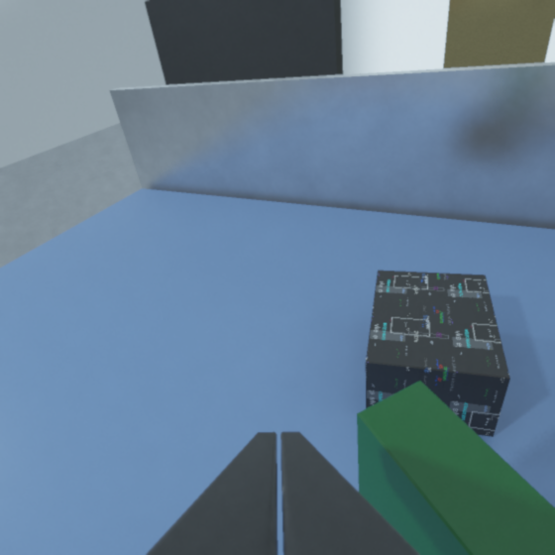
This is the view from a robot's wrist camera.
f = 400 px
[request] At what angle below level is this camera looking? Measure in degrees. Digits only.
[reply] 34
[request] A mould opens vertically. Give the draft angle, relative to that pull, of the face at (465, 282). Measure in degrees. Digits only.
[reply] 90
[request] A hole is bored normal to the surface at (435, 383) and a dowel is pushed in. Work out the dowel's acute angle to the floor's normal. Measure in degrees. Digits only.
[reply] 90
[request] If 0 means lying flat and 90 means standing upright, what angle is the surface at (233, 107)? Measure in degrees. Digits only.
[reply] 90
